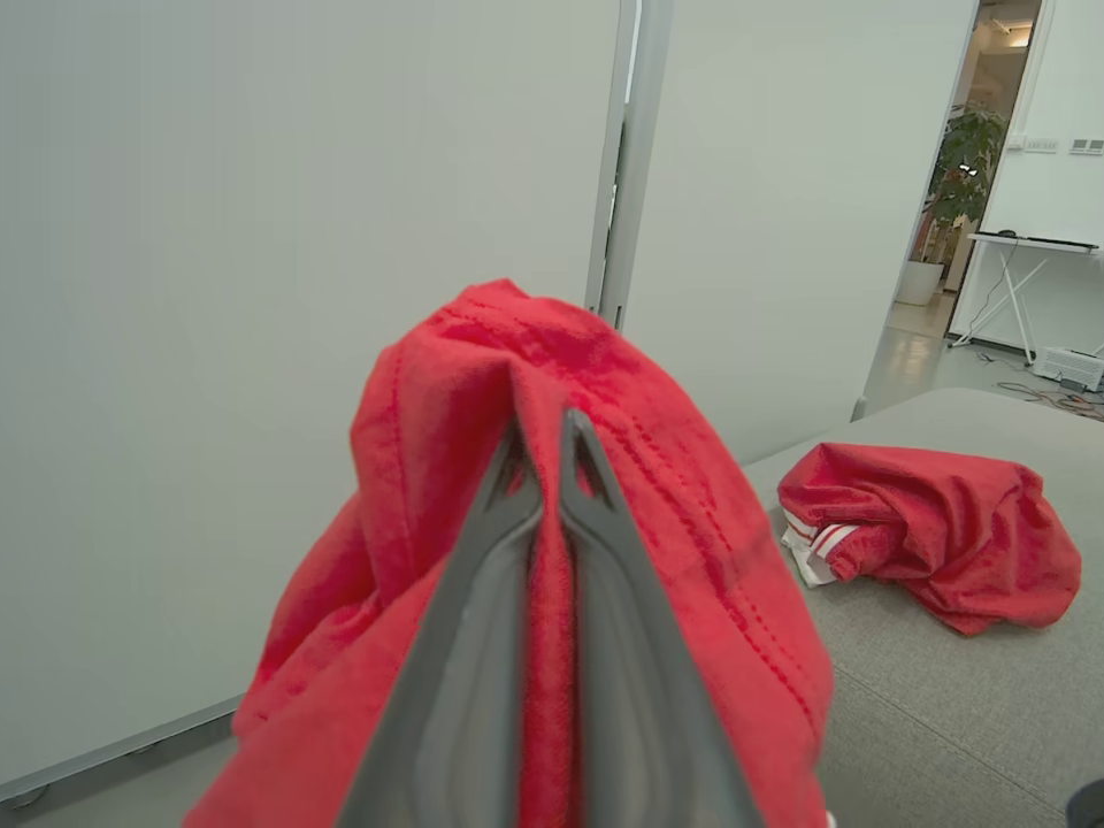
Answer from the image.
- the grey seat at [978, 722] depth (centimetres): 36.2
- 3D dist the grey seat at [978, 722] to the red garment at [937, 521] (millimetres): 137
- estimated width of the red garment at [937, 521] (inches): 4.8
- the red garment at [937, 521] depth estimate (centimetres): 41.8
